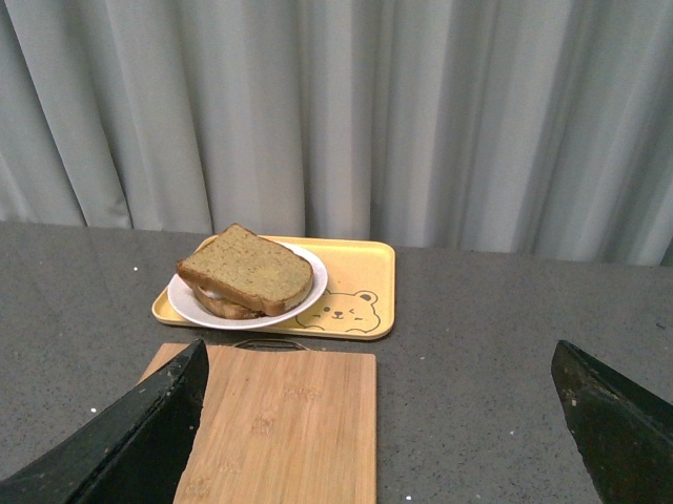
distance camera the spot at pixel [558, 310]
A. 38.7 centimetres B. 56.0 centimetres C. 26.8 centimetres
B.
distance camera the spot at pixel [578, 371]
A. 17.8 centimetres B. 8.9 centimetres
B.
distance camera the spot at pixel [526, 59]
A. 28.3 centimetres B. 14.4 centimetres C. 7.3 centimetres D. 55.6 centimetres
D.
